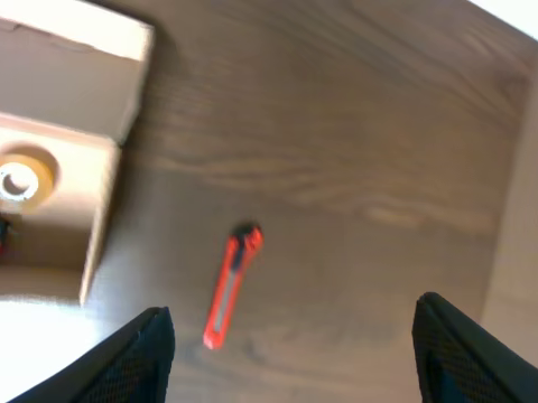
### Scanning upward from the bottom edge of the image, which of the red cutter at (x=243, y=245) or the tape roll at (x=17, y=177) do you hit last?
the tape roll

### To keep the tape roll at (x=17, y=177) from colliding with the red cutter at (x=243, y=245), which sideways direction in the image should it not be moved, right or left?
right

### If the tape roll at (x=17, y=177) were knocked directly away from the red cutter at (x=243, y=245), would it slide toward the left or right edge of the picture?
left

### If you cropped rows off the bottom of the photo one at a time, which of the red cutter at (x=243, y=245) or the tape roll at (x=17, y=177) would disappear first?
the red cutter

